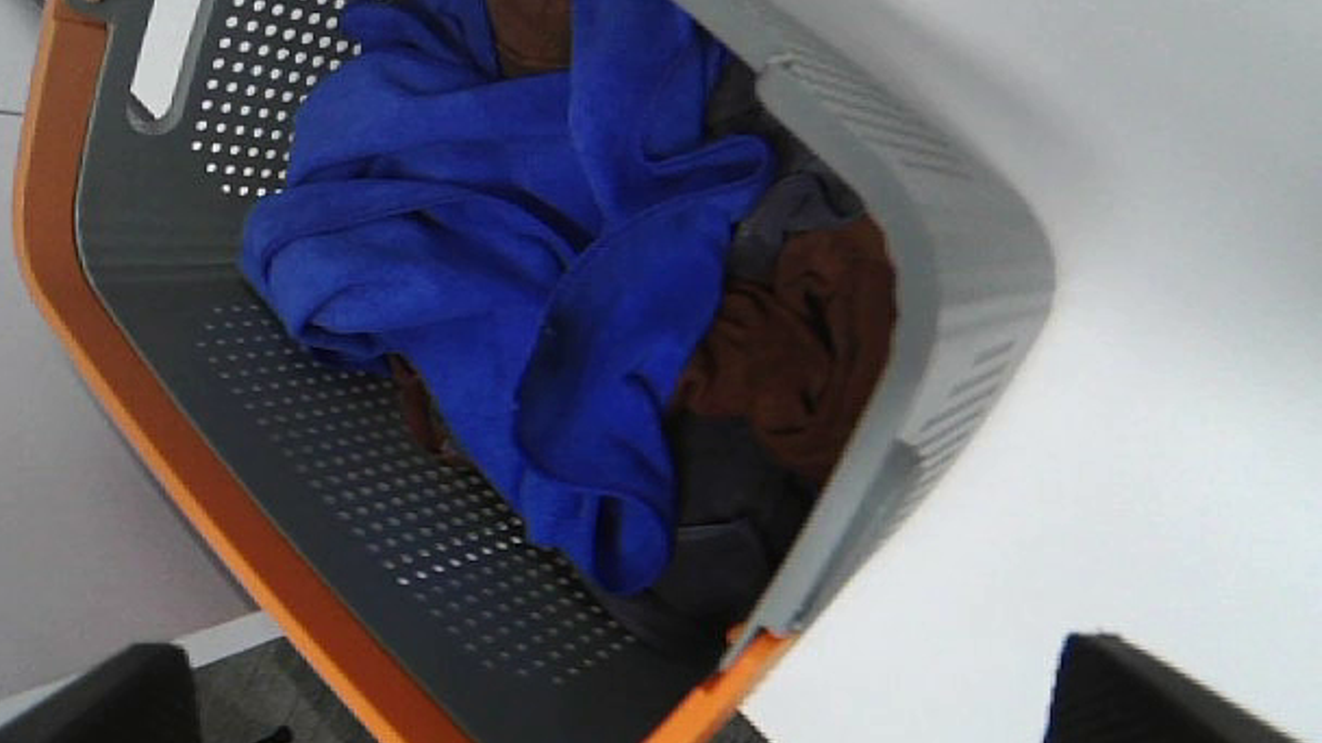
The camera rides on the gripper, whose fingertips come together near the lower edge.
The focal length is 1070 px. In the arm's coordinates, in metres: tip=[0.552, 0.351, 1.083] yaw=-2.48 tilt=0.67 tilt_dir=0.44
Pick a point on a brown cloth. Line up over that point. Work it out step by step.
Brown cloth: at (801, 342)
Spot straight below the gripper: (1191, 363)
Gap right in the image ≈ -0.131 m
Gap up in the image ≈ -0.001 m
Image right, in the arm's axes = (cos(yaw), sin(yaw)) = (cos(-2.48), sin(-2.48)) = (-0.789, -0.614)
Image up, in the arm's axes = (-sin(yaw), cos(yaw)) = (0.614, -0.789)
Move = gap right × image right + gap up × image up = -0.131 × (-0.789, -0.614) + (-0.001) × (0.614, -0.789) = (0.103, 0.081) m
New position = tip + move = (0.552, 0.351) + (0.103, 0.081) = (0.655, 0.432) m
Length of the move = √(0.103² + 0.081²) = 0.131 m
Lined up already (within 0.02 m)? 0.131 ≥ 0.02, so no
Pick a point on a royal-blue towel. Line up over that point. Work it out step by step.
Royal-blue towel: at (540, 244)
Spot straight below the gripper: (1191, 363)
Gap right in the image ≈ -0.246 m
Gap up in the image ≈ 0.033 m
Image right, in the arm's axes = (cos(yaw), sin(yaw)) = (cos(-2.48), sin(-2.48)) = (-0.789, -0.614)
Image up, in the arm's axes = (-sin(yaw), cos(yaw)) = (0.614, -0.789)
Move = gap right × image right + gap up × image up = -0.246 × (-0.789, -0.614) + 0.033 × (0.614, -0.789) = (0.214, 0.125) m
New position = tip + move = (0.552, 0.351) + (0.214, 0.125) = (0.766, 0.476) m
Length of the move = √(0.214² + 0.125²) = 0.248 m
Lined up already (within 0.02 m)? 0.248 ≥ 0.02, so no
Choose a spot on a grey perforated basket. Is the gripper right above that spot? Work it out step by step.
Grey perforated basket: at (344, 526)
Spot straight below the gripper: (1191, 363)
Gap right in the image ≈ -0.288 m
Gap up in the image ≈ -0.085 m
Image right, in the arm's axes = (cos(yaw), sin(yaw)) = (cos(-2.48), sin(-2.48)) = (-0.789, -0.614)
Image up, in the arm's axes = (-sin(yaw), cos(yaw)) = (0.614, -0.789)
Move = gap right × image right + gap up × image up = -0.288 × (-0.789, -0.614) + (-0.085) × (0.614, -0.789) = (0.175, 0.244) m
New position = tip + move = (0.552, 0.351) + (0.175, 0.244) = (0.727, 0.595) m
Length of the move = √(0.175² + 0.244²) = 0.300 m
Lined up (within 0.02 m)? 0.300 ≥ 0.02, so no
